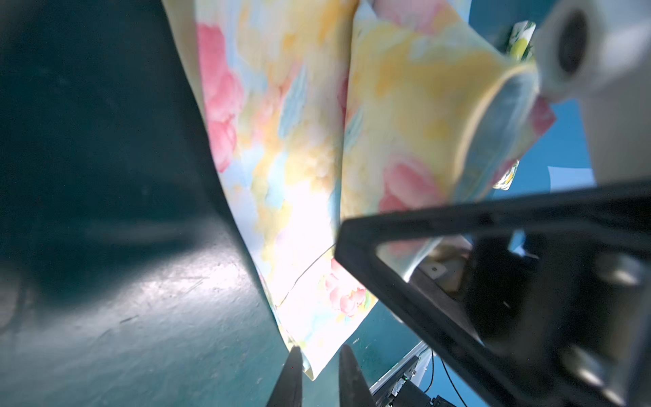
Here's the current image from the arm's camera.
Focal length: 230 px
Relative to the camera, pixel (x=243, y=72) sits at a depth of three inches.
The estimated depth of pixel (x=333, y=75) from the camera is four inches.
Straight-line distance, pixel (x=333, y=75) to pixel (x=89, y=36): three inches.
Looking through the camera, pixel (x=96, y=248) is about three inches away.
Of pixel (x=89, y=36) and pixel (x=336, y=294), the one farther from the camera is pixel (x=336, y=294).
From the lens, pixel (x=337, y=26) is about four inches away.
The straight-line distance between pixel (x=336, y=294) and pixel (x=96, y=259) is six inches.
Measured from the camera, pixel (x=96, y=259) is three inches away.
